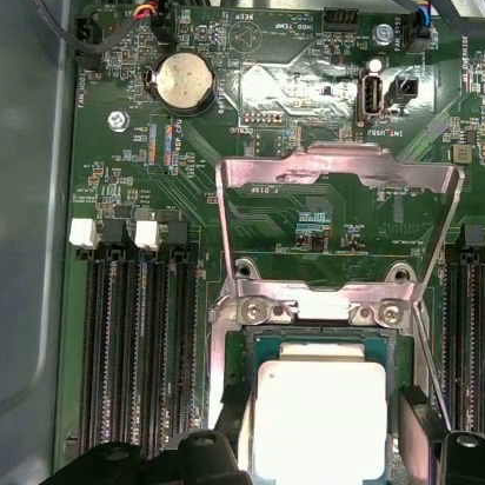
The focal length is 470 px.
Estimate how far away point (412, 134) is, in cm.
16.9
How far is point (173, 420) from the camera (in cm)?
15.8
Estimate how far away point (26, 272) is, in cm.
14.4
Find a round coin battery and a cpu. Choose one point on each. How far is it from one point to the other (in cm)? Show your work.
Round coin battery: pixel (184, 80), depth ≈ 16.2 cm
Cpu: pixel (318, 416), depth ≈ 14.9 cm
Gap across the image ≈ 12.0 cm
Depth gap = 16.2 − 14.9 = 1.3 cm
Distance = √(gap across the image² + depth gap²) = √(12.0² + 1.3²) = 12.1 cm
